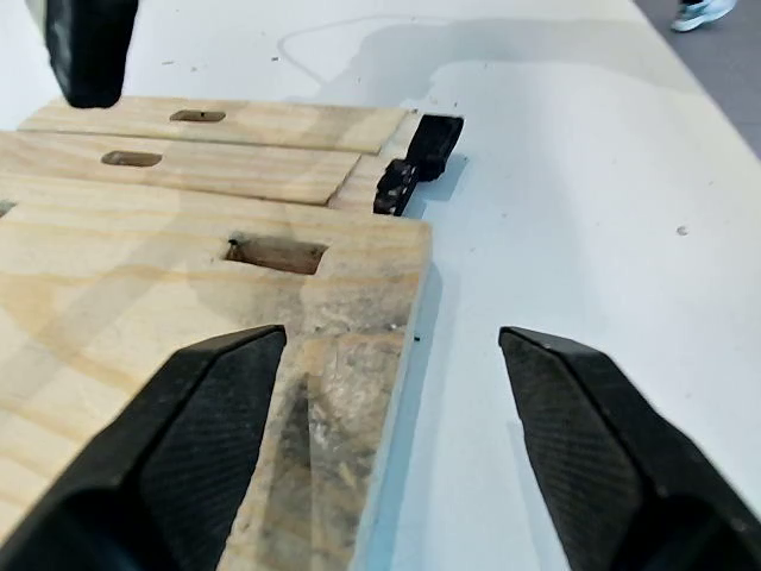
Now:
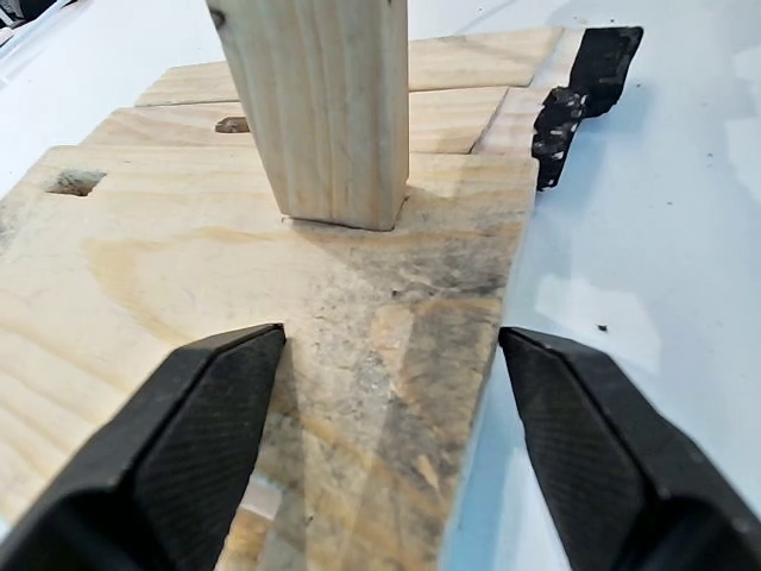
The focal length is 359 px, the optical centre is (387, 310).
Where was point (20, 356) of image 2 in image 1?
out of view
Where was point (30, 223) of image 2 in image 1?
out of view
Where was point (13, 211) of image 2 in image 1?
out of view
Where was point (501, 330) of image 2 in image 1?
on the gripper
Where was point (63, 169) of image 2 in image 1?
out of view
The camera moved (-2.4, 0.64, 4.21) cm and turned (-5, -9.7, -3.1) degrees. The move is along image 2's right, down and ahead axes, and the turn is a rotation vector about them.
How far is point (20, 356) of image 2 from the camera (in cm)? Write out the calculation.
Same point in image 1: out of view, so can't triangulate
Depth by eye ≈ 11.8 cm
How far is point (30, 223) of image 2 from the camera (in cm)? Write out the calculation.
Same point in image 1: out of view, so can't triangulate
Depth by eye ≈ 15.8 cm
